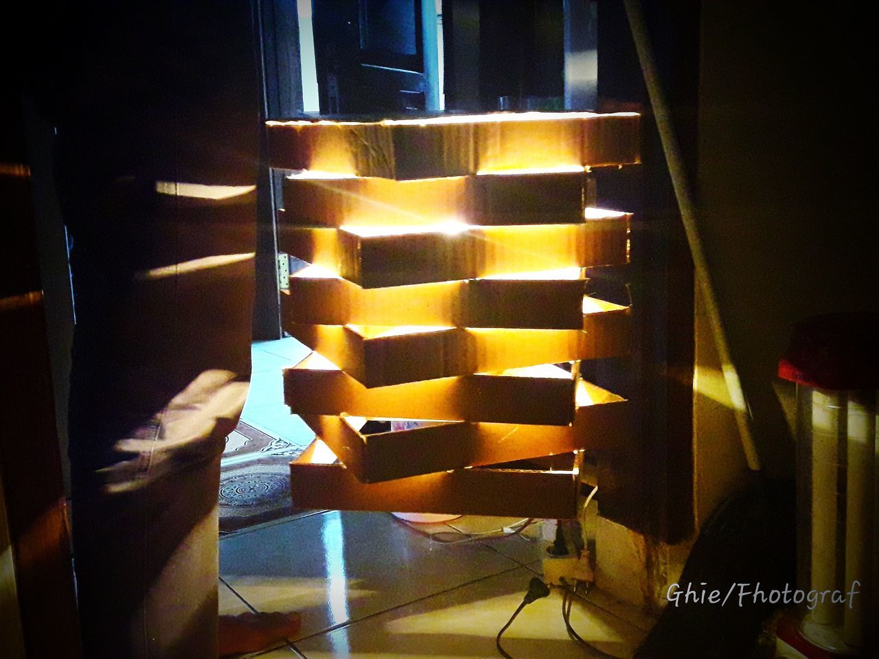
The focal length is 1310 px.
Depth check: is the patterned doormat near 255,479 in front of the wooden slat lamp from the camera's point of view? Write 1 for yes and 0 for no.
0
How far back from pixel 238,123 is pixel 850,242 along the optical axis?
Around 0.3 meters.
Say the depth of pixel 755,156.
Around 1.7 meters.
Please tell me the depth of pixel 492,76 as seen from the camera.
Around 1.9 meters.
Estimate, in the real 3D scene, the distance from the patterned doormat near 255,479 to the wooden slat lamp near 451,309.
Around 0.8 meters.
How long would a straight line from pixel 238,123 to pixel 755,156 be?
Around 0.7 meters.
